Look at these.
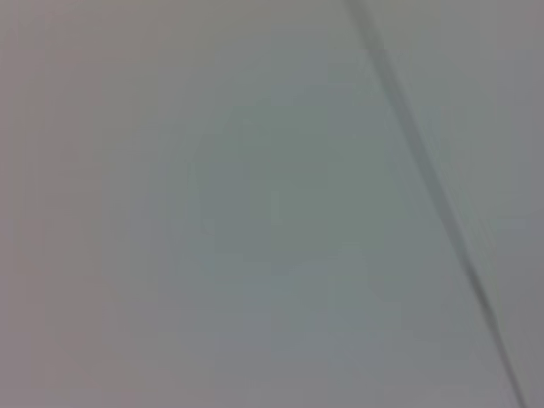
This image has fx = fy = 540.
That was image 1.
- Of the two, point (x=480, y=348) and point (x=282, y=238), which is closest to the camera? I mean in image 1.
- point (x=282, y=238)
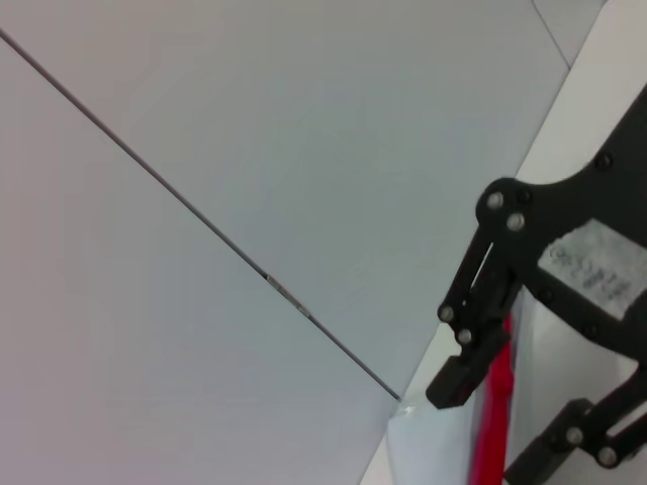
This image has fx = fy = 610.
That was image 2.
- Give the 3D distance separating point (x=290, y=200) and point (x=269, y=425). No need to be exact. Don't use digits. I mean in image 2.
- one hundred fifty-one millimetres
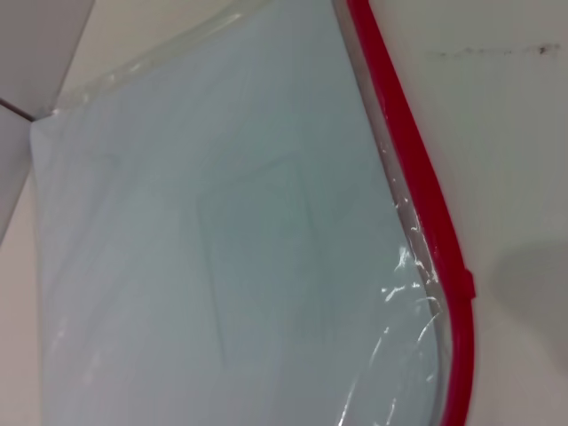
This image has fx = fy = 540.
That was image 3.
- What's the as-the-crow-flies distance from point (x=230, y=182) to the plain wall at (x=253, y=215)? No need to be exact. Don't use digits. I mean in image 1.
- twenty-six millimetres
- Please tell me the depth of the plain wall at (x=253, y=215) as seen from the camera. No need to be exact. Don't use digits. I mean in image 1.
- three hundred forty-eight millimetres
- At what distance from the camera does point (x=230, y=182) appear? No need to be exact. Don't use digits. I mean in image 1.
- three hundred forty-two millimetres
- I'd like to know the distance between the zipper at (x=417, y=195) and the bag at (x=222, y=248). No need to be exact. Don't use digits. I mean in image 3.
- ninety-seven millimetres
